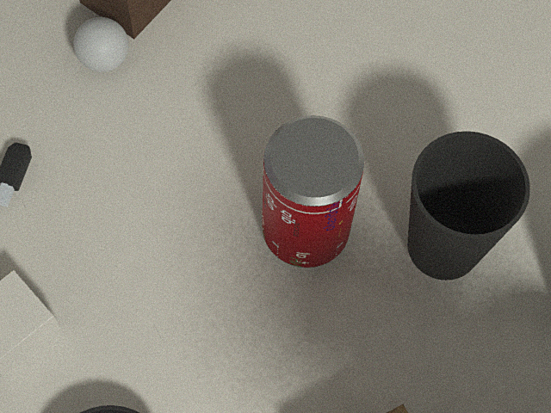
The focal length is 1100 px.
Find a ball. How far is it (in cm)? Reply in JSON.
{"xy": [101, 44], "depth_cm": 84.4}
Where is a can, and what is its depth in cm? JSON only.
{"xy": [310, 189], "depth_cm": 70.8}
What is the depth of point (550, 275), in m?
0.818
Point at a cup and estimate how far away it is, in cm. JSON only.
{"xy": [463, 201], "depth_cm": 81.0}
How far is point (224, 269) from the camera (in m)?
0.814
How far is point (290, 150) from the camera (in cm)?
71.9
